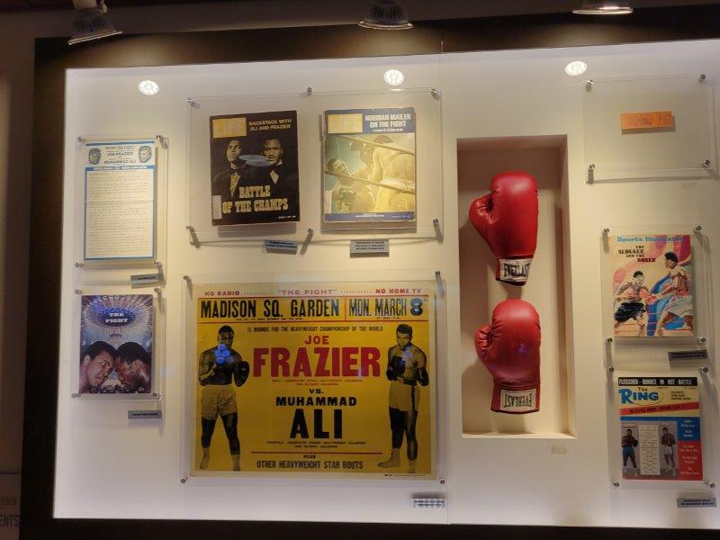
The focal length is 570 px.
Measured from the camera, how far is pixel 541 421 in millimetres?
2068

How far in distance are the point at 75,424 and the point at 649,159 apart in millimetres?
2236

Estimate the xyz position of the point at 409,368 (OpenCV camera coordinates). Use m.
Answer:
(0.17, 0.34, 1.93)

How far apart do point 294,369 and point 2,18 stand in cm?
179

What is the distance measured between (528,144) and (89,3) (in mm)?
1620

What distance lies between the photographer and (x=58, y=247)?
2.01m

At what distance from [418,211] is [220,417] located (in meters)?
0.99

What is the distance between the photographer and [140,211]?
2.05m

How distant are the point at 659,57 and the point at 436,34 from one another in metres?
0.79

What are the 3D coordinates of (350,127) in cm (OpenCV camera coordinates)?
(-3, -51, 201)

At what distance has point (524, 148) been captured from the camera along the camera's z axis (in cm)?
214

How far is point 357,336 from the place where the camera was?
196cm

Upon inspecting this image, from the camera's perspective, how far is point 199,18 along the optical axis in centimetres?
210

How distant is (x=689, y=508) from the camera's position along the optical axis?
1869 mm

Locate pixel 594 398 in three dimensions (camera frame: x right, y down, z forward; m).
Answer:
(0.80, 0.44, 1.92)

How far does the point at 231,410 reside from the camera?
1.97 metres

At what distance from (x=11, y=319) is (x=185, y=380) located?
2.38 feet

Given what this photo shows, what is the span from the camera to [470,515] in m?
1.90
